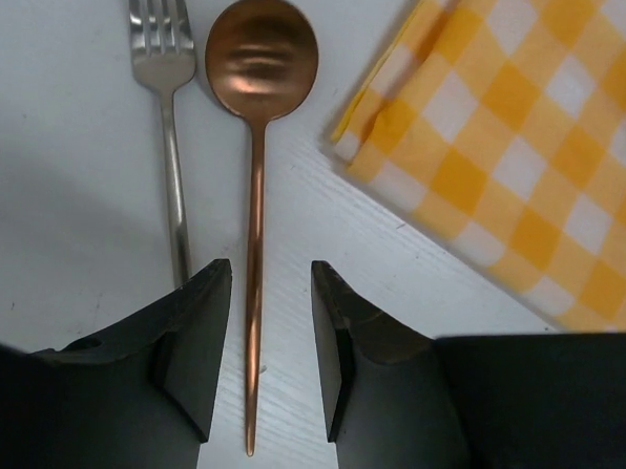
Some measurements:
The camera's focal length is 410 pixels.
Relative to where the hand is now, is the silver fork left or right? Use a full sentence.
The silver fork lies to the gripper's left.
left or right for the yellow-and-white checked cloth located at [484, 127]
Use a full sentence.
Compared with the jaws, the yellow-and-white checked cloth is off to the right.
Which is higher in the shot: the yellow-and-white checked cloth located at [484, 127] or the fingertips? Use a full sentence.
In the shot, the yellow-and-white checked cloth located at [484, 127] appears higher than the fingertips.
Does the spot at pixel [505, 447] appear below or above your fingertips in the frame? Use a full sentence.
In the frame, the spot at pixel [505, 447] is below the fingertips.
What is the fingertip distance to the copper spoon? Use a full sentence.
Distance from the claw tips to the copper spoon is estimated at 90 millimeters.
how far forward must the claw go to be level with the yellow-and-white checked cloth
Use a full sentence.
Depth-wise, along the approach, the yellow-and-white checked cloth lies in front of the fingers by 80 millimeters.
